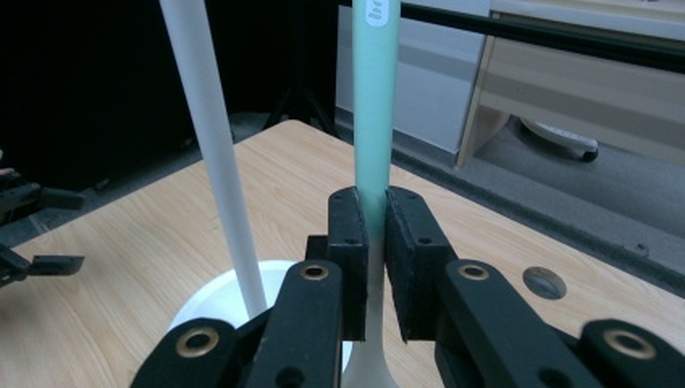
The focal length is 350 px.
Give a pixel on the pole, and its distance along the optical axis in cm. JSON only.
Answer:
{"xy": [212, 146], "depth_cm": 19.8}

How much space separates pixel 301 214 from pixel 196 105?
1.155 feet

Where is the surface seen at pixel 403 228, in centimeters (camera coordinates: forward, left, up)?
(8.3, -1.4, -0.8)

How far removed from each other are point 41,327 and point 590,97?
1.512 metres

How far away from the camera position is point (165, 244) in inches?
18.67

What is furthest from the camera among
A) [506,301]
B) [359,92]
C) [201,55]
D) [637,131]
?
[637,131]

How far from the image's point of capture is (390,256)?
0.095 metres

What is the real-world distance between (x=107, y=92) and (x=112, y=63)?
113mm

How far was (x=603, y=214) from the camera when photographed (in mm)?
1438

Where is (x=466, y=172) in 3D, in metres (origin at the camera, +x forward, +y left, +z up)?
(1.663, -0.589, 0.101)

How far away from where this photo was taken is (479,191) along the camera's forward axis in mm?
1551

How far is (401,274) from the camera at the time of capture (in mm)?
82

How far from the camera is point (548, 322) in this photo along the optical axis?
38.7cm

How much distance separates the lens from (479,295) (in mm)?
62

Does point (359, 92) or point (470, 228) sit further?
point (470, 228)

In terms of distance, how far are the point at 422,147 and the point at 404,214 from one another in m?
1.723

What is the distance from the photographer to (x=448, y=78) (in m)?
1.492

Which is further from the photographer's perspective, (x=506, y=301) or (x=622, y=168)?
(x=622, y=168)

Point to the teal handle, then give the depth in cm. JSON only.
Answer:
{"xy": [374, 97], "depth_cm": 8.7}
